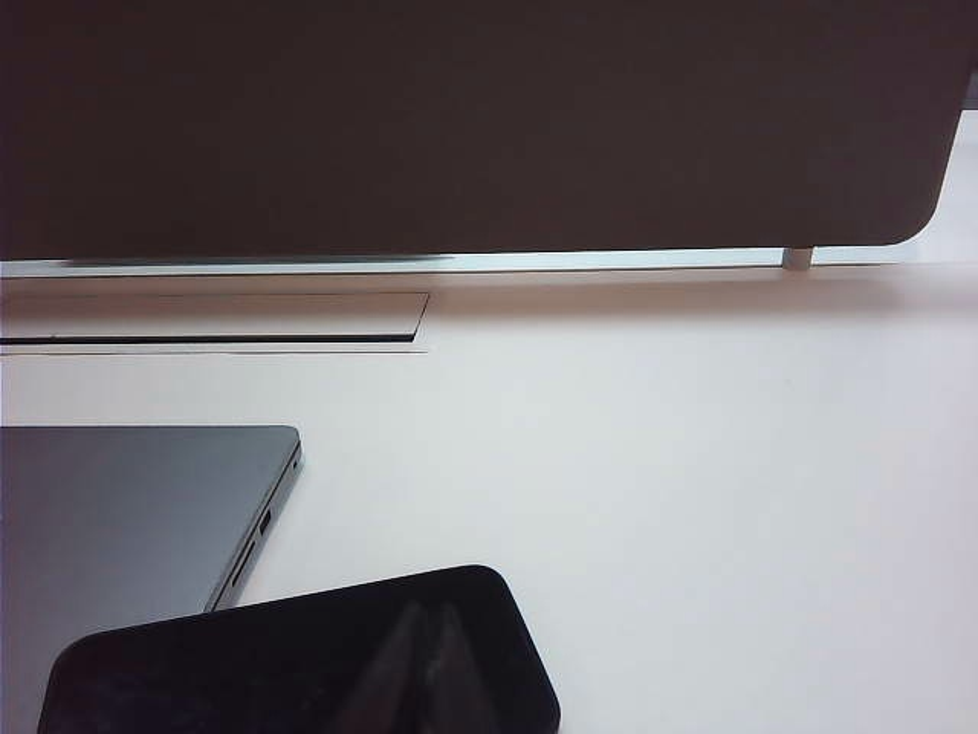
depth of the phone seen at 307,659 = 10 in
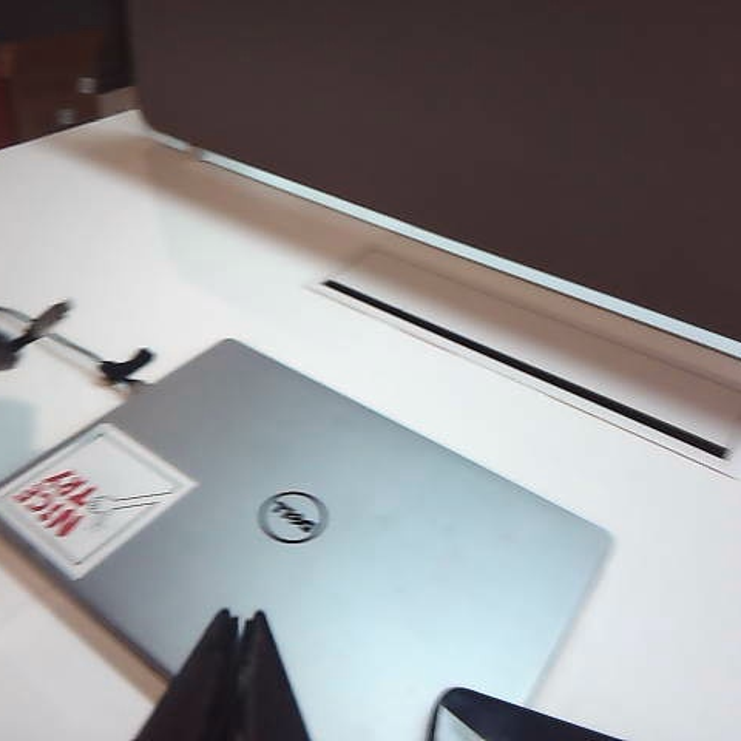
depth of the phone seen at 517,717 = 13 in
